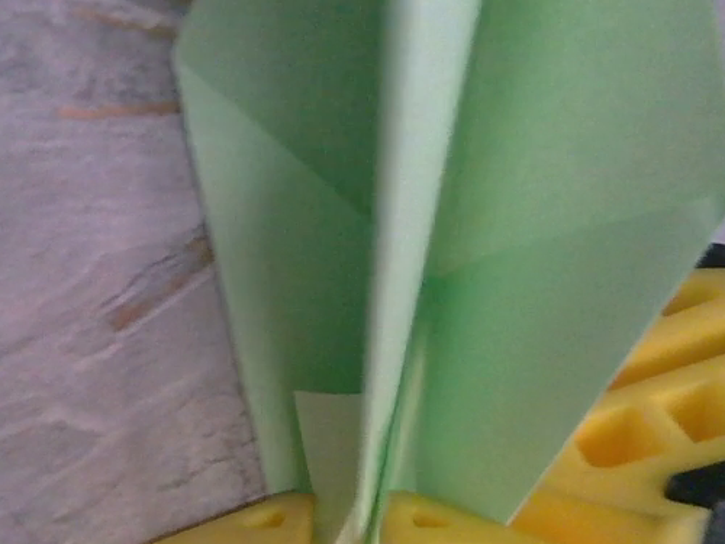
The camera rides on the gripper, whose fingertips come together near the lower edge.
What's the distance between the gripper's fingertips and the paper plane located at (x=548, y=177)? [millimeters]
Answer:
62 millimeters
